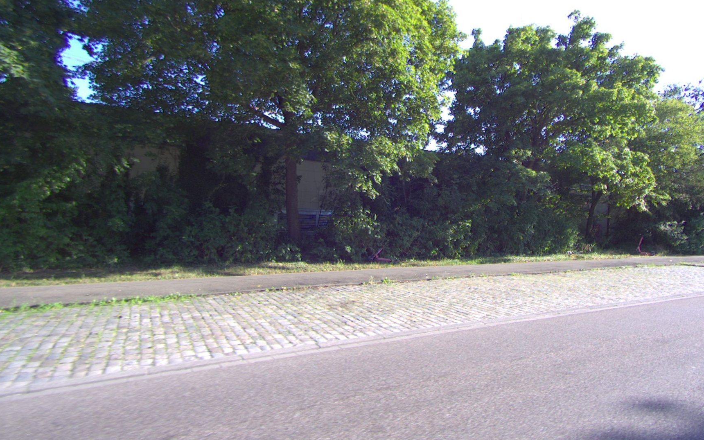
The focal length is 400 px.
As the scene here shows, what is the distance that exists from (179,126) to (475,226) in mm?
13246

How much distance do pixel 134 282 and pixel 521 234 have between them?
16.6 meters

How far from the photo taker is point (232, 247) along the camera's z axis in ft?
42.1

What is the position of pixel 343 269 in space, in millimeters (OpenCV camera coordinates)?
(-253, 1493, 12642)

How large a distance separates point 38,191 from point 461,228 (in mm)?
14937

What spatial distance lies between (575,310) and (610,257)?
1419 cm

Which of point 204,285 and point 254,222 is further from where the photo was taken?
point 254,222

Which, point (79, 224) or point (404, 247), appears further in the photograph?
point (404, 247)

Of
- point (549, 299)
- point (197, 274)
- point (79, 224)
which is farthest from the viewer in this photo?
point (79, 224)

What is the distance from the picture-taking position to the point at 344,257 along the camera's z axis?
15084 mm

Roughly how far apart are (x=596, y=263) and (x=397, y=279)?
1011 cm

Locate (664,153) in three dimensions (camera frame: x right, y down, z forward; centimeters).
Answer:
(1801, -370, 2281)

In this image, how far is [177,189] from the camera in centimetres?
1403

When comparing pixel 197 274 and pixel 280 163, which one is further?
pixel 280 163

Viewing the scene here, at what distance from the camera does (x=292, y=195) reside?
16.3 m

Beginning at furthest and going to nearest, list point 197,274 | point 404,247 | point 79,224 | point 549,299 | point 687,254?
point 687,254 → point 404,247 → point 79,224 → point 197,274 → point 549,299

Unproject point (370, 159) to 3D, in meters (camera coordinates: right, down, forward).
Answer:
(0.59, -1.83, 12.69)

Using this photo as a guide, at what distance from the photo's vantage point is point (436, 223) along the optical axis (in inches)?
664

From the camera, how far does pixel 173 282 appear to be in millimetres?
9801

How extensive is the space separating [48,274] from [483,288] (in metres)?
10.8

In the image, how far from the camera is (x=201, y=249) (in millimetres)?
13100

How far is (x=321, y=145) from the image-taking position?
11.7 m

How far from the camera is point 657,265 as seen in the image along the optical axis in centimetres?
1646
